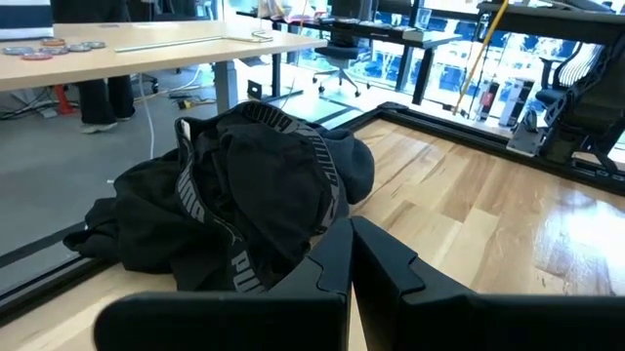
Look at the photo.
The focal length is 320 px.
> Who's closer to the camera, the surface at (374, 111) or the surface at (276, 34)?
surface at (374, 111)
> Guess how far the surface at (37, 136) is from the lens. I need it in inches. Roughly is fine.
81
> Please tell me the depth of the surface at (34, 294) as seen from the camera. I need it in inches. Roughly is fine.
11
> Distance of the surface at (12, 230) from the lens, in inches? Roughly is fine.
53
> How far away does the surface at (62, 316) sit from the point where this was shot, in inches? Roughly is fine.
11
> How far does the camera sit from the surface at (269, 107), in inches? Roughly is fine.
17
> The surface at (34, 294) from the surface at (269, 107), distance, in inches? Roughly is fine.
12
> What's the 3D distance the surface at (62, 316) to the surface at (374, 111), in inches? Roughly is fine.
27
